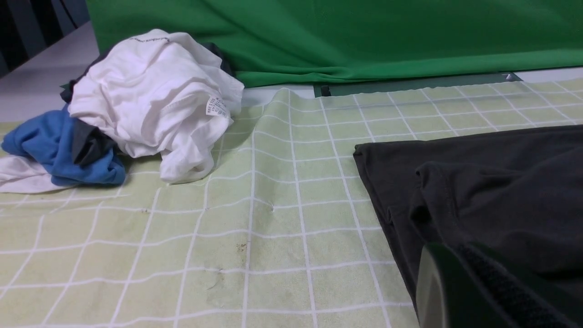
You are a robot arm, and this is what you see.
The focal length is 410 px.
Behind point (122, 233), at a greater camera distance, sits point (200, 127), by 0.09 meters.
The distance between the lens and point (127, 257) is 0.35 meters.
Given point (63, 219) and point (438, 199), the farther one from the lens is point (63, 219).
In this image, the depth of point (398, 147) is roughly 0.45 meters.
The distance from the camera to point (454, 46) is 0.64 meters.
